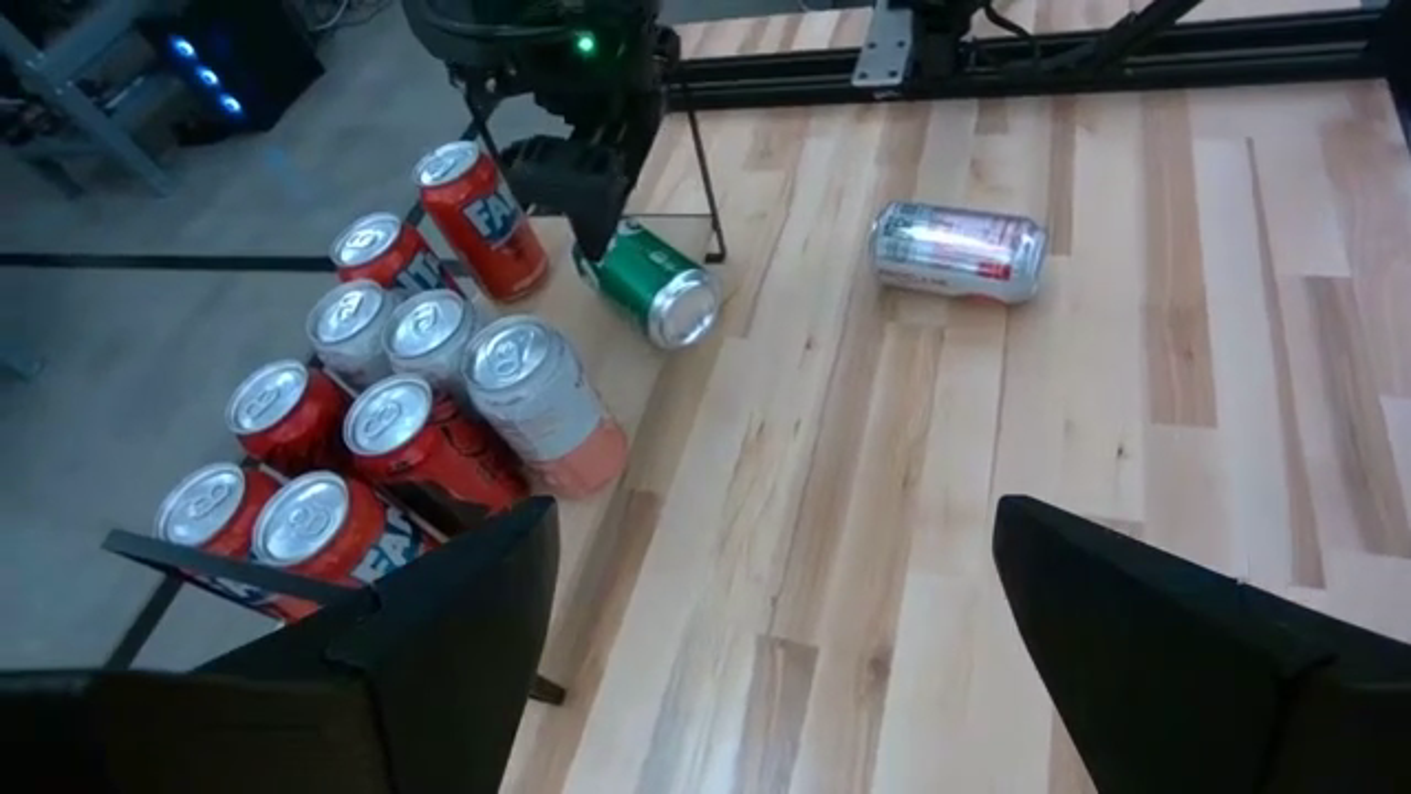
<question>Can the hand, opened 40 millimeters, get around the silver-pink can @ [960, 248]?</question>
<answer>No.</answer>
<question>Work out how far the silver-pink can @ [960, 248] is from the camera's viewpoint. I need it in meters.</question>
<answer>0.52 meters.</answer>
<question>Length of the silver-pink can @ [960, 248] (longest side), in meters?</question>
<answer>0.12 meters.</answer>
